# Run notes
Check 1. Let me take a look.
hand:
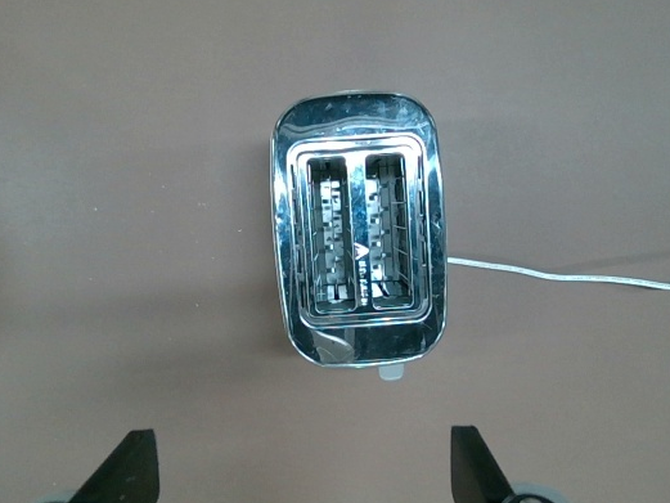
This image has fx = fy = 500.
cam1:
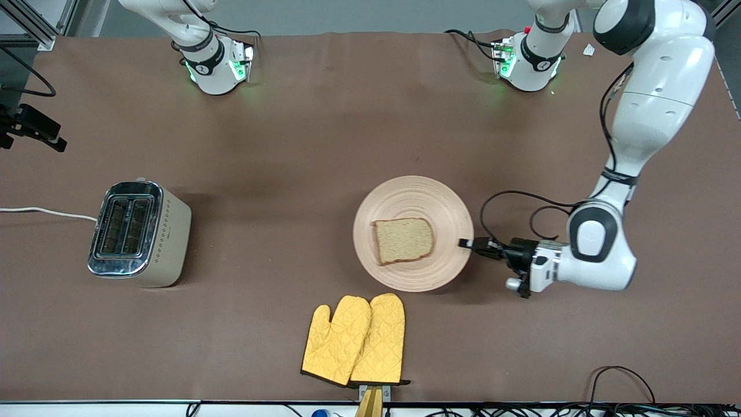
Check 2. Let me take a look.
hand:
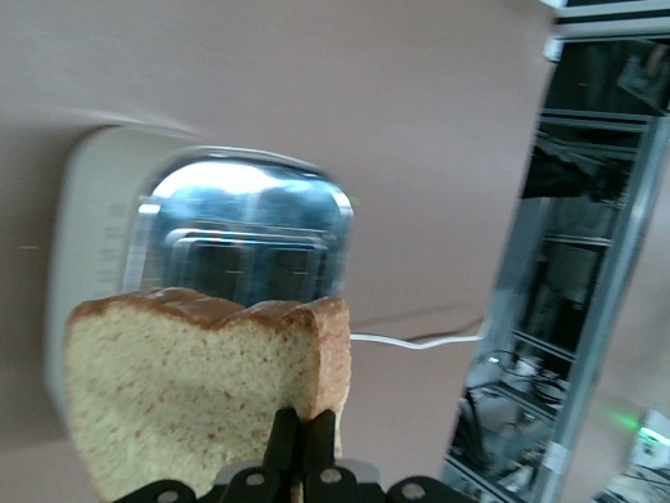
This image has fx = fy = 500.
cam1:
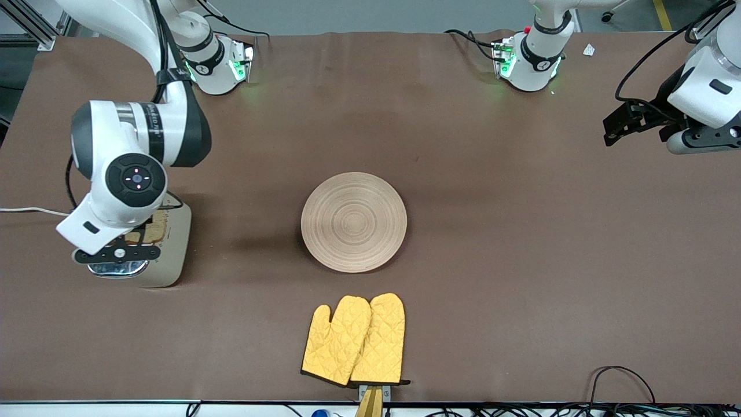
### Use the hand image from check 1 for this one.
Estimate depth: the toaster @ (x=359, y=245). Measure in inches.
17.5 in

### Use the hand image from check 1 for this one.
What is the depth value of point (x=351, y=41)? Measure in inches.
23.6 in

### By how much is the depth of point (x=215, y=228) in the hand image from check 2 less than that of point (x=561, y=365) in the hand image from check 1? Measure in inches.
14.1 in

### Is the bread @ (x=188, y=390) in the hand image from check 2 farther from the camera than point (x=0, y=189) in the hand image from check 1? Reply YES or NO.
NO

